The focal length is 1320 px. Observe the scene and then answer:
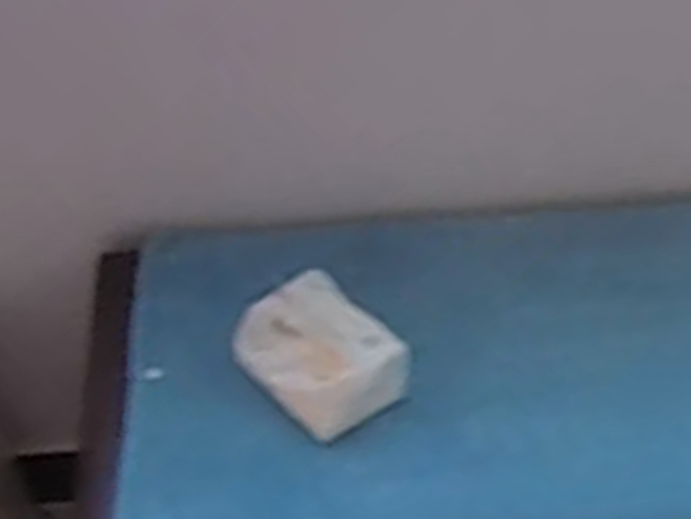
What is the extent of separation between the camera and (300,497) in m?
1.163

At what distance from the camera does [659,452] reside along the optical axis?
3.931 feet

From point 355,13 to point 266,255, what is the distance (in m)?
0.250

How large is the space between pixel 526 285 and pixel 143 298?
0.377m

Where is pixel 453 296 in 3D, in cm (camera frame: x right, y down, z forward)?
(10.6, 3.7, 130.4)

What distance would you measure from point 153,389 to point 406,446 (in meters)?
0.243

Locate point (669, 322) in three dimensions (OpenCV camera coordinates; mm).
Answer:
(314, 62, 1286)

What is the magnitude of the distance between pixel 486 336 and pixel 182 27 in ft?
1.362

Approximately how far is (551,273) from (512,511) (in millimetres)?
266

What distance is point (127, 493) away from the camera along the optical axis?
113.5cm

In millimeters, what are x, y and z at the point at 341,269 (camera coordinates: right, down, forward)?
(-4, 11, 1315)

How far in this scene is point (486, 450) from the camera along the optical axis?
3.892 ft

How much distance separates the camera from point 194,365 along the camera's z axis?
1245 millimetres

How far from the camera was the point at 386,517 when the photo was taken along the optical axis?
1.150 m

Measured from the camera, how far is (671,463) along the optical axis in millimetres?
1192

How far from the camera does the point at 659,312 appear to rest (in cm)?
128.9

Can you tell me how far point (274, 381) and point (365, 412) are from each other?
0.088 m

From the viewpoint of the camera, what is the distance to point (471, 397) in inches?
47.81
